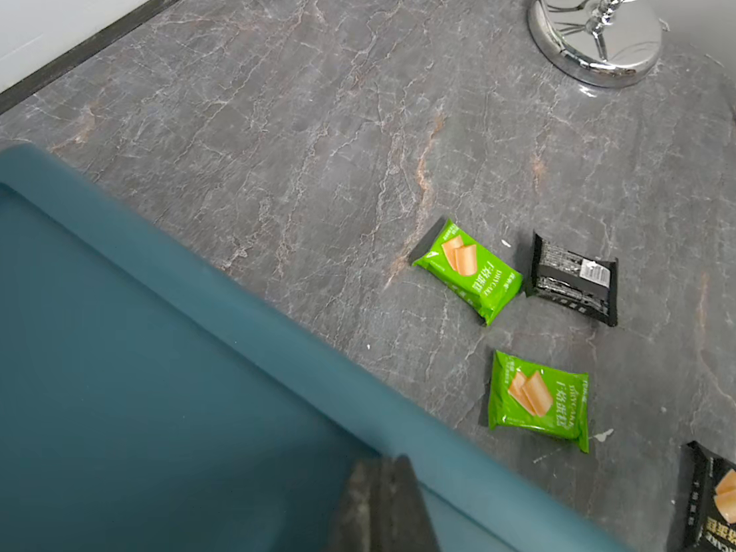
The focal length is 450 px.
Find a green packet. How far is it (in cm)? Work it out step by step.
Location: (538, 399)
Endpoints: (490, 388), (587, 413)
Size in the image = sqrt((587 - 490)**2 + (413 - 388)**2) = 100 px
Physical size ~ 7.1 cm
Depth = focal length * physical size / size in the image = 450 * 7.1 / 100 = 31.9 cm
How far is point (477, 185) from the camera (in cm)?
40.0
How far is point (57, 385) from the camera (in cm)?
10.0
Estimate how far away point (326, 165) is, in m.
0.387
